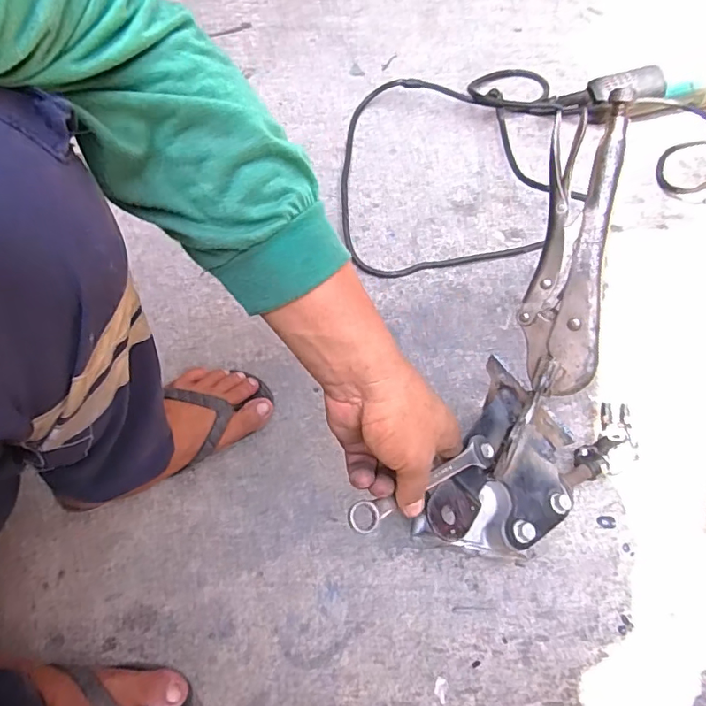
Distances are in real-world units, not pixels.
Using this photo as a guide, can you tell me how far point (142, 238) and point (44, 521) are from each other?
37.6 cm

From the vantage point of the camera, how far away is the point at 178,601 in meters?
0.519

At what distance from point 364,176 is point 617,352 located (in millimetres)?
423

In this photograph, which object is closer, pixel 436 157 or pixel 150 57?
pixel 150 57

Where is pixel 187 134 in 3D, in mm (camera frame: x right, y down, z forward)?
(-81, -107, 245)

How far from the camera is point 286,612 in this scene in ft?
1.680

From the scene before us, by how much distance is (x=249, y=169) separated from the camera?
0.260m

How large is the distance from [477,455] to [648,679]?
303 mm

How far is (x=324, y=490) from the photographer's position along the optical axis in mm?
558

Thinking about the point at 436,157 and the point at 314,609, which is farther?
the point at 436,157

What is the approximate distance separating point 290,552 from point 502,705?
0.251m

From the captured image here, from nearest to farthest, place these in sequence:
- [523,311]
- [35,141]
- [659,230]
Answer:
[35,141], [523,311], [659,230]

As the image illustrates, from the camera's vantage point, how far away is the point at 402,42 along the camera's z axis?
2.835 feet

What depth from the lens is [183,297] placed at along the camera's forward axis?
65.8cm

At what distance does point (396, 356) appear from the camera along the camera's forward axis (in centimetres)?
31.0

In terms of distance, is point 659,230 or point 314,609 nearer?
point 314,609

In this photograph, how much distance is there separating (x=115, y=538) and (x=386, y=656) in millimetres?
312

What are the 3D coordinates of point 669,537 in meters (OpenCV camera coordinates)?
(0.340, 0.198, 0.538)

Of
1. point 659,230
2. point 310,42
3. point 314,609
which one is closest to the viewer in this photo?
point 314,609

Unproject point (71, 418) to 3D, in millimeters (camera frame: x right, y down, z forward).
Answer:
(-147, 34, 261)

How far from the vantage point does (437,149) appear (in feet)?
2.492

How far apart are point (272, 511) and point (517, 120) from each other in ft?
2.232

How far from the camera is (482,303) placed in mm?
654
